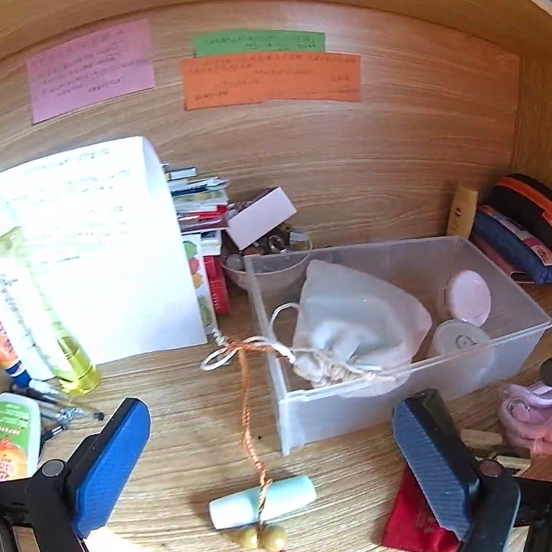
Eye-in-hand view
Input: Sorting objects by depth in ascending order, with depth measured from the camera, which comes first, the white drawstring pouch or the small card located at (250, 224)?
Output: The white drawstring pouch
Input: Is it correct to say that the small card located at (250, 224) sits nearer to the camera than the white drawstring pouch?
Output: No
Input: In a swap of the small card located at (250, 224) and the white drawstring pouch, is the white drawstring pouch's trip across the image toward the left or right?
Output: Left
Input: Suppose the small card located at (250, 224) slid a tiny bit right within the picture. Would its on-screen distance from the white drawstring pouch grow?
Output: No
